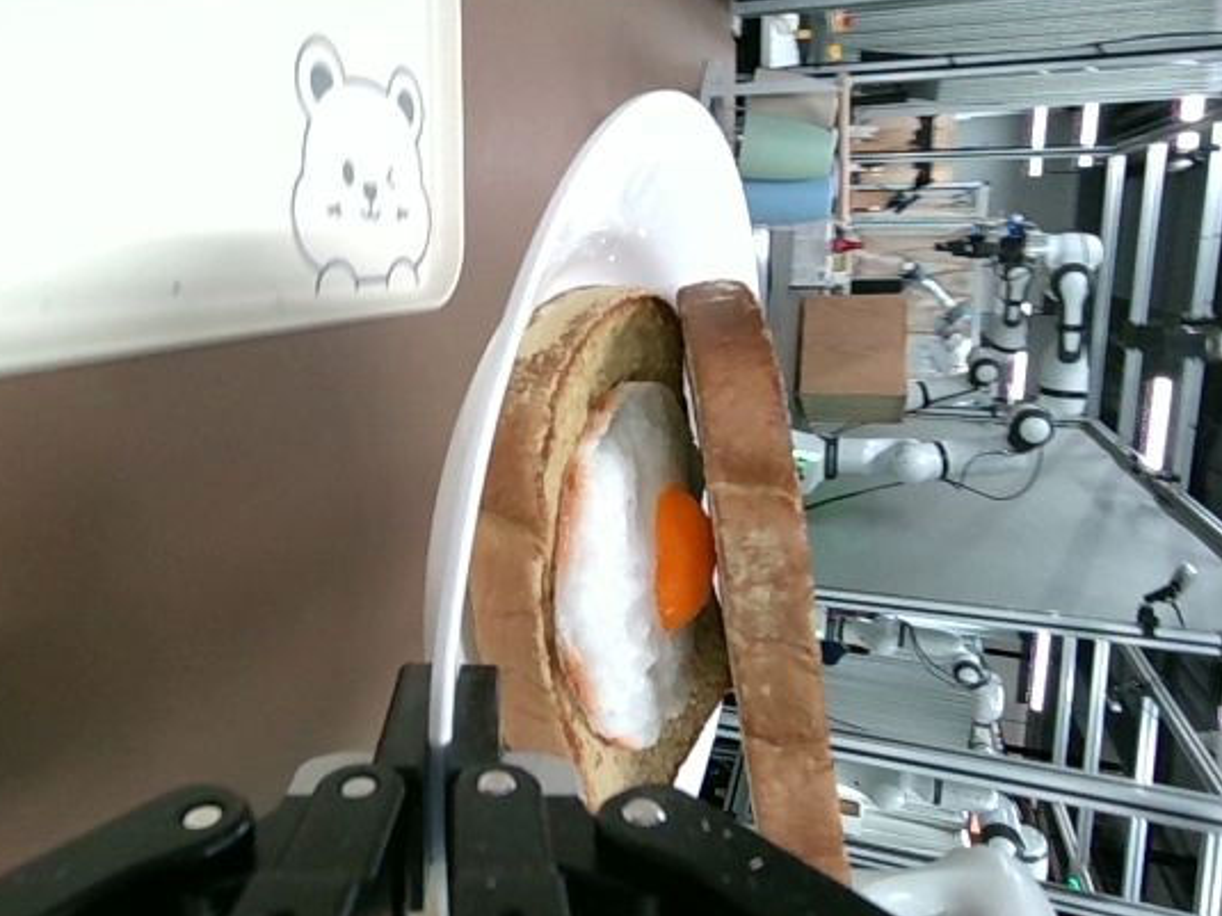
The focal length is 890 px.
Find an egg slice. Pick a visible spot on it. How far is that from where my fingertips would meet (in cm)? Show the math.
Where the fingertips would meet: at (447, 716), depth ~ 16.4 cm
Egg slice: at (636, 537), depth ~ 19.8 cm
Ahead = object depth - fingertip depth = 19.8 - 16.4 = 3.4 cm
Right of the fingertips ~ 4.0 cm
Down from the fingertips ~ -2.7 cm
Straight-line distance = sqrt(ahead**2 + right**2 + down**2) = sqrt(3.4**2 + 4.0**2 + (-2.7)**2) = 5.9 cm
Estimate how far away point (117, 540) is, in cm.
26.4
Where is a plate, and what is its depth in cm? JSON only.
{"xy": [649, 213], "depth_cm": 22.8}
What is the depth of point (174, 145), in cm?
27.5
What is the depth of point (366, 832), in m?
0.11
